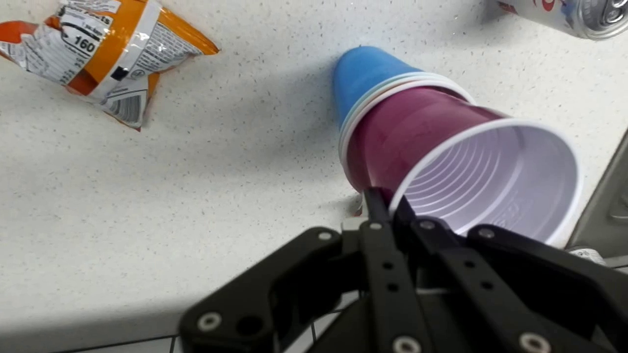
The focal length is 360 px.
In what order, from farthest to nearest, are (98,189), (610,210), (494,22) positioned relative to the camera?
(610,210)
(98,189)
(494,22)

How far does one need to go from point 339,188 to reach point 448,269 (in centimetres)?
30.7

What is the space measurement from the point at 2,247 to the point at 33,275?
0.167 feet

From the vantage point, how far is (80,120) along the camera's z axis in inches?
12.68

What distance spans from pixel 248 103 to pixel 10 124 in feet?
0.68

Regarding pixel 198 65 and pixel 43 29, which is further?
pixel 198 65

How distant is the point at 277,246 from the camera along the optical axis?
1.461 ft

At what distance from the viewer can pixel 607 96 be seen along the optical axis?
380 millimetres

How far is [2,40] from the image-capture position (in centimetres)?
23.6

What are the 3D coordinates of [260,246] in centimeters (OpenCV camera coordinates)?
(-6.8, 8.6, 44.1)

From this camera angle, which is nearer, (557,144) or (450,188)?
(557,144)

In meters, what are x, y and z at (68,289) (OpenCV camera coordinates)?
(-0.305, 0.138, 0.442)

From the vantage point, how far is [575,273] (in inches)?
3.91

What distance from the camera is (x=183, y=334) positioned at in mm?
80

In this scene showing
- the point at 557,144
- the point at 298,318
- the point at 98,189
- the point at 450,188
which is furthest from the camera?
the point at 98,189

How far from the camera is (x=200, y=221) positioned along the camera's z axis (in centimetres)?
40.6

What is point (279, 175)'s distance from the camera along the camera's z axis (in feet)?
1.25

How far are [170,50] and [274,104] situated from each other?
4.14 inches

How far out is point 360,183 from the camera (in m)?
0.22

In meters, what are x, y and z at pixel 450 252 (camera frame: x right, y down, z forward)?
(0.038, 0.022, 0.104)

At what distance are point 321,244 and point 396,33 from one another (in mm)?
254

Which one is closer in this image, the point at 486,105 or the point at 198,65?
the point at 198,65

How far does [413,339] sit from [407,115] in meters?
0.12
